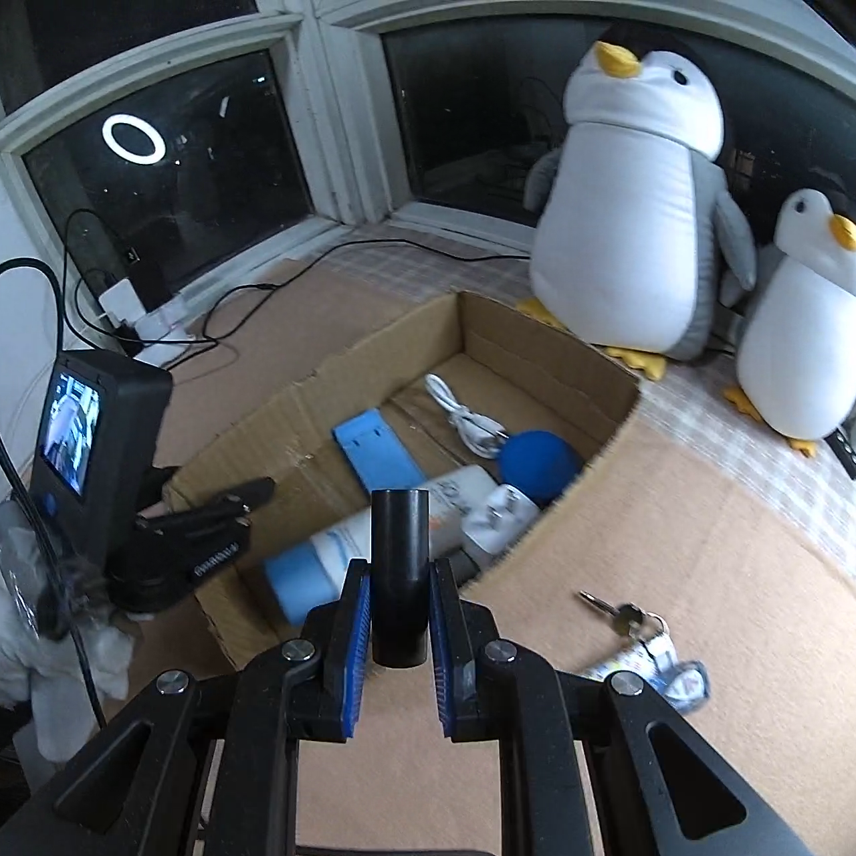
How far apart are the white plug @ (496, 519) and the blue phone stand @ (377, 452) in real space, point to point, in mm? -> 114
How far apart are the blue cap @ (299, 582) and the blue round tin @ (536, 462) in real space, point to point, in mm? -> 154
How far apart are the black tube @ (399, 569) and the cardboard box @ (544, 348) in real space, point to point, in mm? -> 214
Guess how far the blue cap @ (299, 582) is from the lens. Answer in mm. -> 199
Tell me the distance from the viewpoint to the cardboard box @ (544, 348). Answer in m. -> 0.266
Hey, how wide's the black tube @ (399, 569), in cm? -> 1.7
